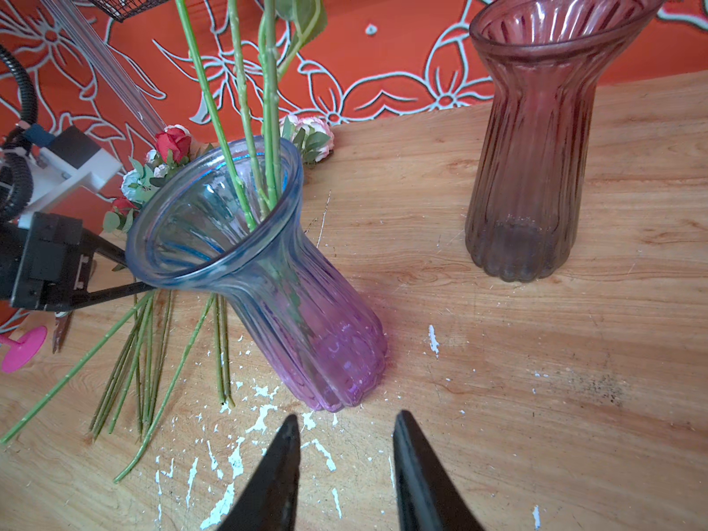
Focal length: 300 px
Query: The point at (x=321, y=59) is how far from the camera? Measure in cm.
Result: 57.8 cm from the camera.
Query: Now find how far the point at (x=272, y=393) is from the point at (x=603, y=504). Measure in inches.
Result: Around 11.3 in.
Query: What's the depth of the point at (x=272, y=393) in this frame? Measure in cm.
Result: The point at (x=272, y=393) sits about 32.6 cm away.
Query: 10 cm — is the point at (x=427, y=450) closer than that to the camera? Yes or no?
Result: Yes.
